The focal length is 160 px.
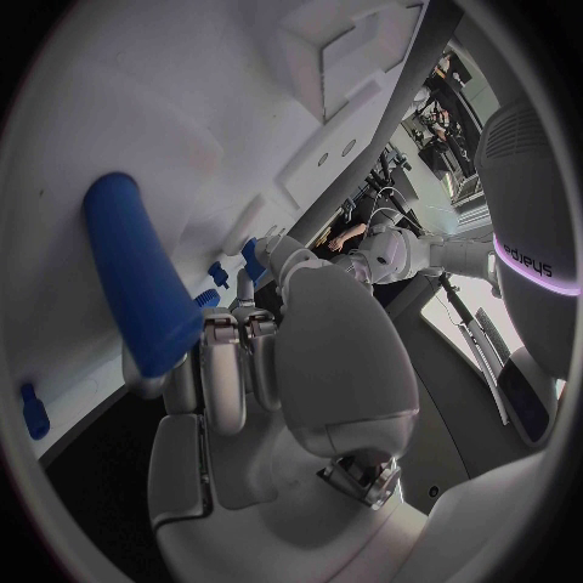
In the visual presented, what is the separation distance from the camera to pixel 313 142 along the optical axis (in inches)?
4.16

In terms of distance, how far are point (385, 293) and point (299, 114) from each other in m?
3.397

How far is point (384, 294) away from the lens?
2877 mm

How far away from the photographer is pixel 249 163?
82 millimetres

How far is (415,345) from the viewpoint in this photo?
1.854 metres

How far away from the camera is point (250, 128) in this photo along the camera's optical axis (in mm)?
63

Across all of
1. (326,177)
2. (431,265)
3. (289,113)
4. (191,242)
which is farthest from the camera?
(431,265)

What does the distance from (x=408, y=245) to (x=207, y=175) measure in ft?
1.479

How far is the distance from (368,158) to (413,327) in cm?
255.2

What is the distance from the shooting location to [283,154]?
9.9cm

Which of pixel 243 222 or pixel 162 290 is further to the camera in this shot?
pixel 243 222

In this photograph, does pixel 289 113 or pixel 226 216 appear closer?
pixel 289 113

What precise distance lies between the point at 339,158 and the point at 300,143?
7.9cm

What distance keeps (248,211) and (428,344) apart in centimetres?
255.2

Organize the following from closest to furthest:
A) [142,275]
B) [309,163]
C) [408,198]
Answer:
[142,275], [309,163], [408,198]

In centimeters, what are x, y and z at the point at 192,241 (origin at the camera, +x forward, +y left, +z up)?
(9.2, 5.9, 2.5)

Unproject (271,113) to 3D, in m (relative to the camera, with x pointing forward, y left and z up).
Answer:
(0.063, 0.007, 0.071)

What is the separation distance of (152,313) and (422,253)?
0.561 meters

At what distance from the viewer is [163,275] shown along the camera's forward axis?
0.087 ft

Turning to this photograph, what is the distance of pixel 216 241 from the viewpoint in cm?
11.8

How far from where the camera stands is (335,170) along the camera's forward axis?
7.24 inches

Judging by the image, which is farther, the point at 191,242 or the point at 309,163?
the point at 309,163

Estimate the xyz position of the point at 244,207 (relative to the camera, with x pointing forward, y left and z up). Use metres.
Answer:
(0.114, 0.031, 0.050)
